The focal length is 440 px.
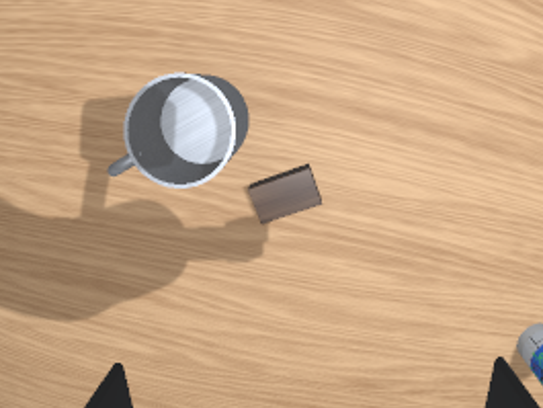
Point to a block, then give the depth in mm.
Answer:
(285, 193), 371 mm

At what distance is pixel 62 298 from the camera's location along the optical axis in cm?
43.8

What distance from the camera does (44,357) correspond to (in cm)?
46.3

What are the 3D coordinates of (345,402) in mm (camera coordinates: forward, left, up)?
(455, -81, -222)

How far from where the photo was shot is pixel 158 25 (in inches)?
14.19

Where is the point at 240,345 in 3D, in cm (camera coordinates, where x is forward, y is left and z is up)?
(44.0, 3.3, -14.5)

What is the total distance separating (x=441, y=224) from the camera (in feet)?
1.292

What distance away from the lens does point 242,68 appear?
0.367m

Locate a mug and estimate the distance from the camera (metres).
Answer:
(183, 130), 0.380 metres

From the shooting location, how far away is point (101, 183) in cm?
40.1

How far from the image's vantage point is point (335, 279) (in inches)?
16.32

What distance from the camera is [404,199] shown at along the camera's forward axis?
1.279 ft
